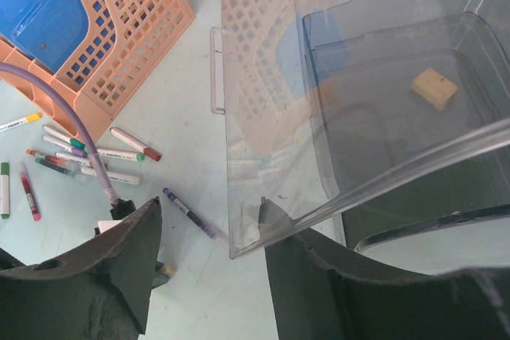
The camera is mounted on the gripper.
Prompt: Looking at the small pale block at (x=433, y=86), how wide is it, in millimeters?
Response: Close to 35 millimeters.

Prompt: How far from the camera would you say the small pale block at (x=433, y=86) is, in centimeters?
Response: Estimated at 28.4 centimeters.

